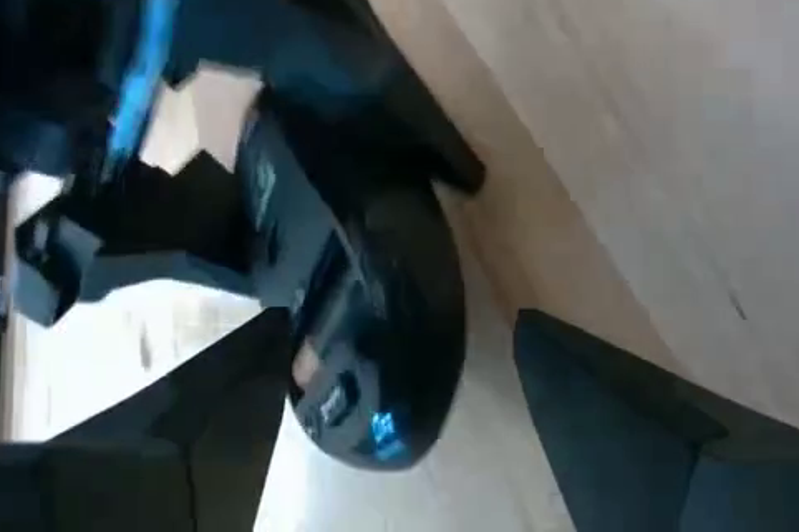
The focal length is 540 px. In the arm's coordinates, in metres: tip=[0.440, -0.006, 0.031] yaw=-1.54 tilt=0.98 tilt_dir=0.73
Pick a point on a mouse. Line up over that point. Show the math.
Mouse: pixel (367, 333)
Where the gripper would land: (411, 332)
Error right in the image ~ 0.004 m
Error up in the image ~ -0.003 m
Image right, in the arm's axes = (cos(yaw), sin(yaw)) = (cos(-1.54), sin(-1.54)) = (0.031, -1.000)
Image up, in the arm's axes = (-sin(yaw), cos(yaw)) = (1.000, 0.031)
Move = error right * image right + error up * image up = 0.004 * (0.031, -1.000) + (-0.003) * (1.000, 0.031) = (-0.003, -0.004) m
Goal = tip + move = (0.440, -0.006) + (-0.003, -0.004) = (0.437, -0.010) m
Distance to move = sqrt((-0.003)**2 + (-0.004)**2) = 0.005 m
Already lined up (within 0.02 m)? 0.005 < 0.02, so yes
